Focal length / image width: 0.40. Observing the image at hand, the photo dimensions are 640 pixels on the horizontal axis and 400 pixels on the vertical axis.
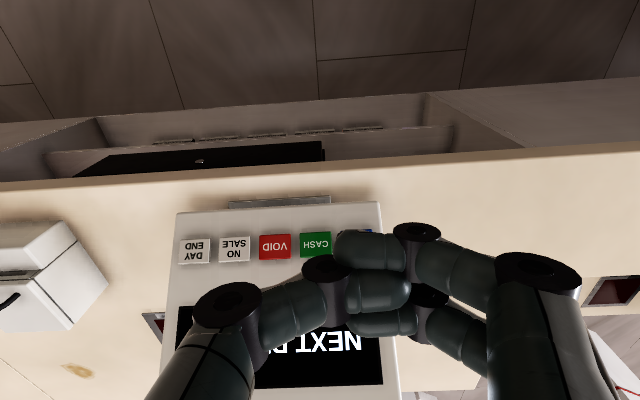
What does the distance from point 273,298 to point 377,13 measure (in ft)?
3.947

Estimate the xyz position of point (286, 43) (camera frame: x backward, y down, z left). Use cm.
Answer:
(-105.9, -61.8, 13.2)

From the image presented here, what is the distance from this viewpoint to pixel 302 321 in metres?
0.082

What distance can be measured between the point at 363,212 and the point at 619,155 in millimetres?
373

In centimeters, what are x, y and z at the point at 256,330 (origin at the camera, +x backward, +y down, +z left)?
(-7.7, 3.7, 1.8)

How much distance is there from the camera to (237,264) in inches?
14.46

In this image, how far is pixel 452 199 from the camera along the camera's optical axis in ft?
1.374

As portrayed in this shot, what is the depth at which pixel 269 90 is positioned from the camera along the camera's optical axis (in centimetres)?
115.0

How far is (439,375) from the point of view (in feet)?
2.308

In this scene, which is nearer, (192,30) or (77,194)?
(77,194)

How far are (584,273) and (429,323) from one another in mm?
629

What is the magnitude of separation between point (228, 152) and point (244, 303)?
0.456 m

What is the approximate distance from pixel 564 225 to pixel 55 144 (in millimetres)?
1258

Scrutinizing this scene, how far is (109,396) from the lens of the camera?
762 mm

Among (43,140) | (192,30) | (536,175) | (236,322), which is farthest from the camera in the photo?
(192,30)

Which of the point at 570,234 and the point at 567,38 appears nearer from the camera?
the point at 570,234

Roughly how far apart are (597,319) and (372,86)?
2.447 metres

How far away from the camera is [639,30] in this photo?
103.8 centimetres

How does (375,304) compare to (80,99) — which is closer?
(375,304)

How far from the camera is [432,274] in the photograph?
0.082m

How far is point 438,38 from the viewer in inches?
41.37

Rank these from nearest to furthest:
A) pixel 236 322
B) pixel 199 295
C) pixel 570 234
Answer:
pixel 236 322 → pixel 199 295 → pixel 570 234

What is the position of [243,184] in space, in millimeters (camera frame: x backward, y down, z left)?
(-404, -23, 115)
